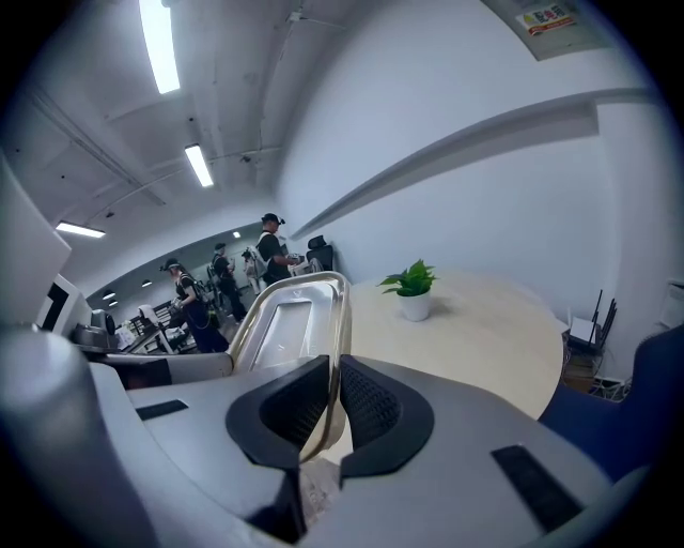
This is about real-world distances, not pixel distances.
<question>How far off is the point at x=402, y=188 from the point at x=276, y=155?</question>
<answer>2.91 metres.</answer>
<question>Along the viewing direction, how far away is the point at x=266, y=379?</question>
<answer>0.07 metres.</answer>
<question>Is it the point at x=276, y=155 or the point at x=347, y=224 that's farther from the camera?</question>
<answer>The point at x=276, y=155.</answer>
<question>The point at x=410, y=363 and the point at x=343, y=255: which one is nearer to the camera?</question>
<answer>The point at x=410, y=363.</answer>
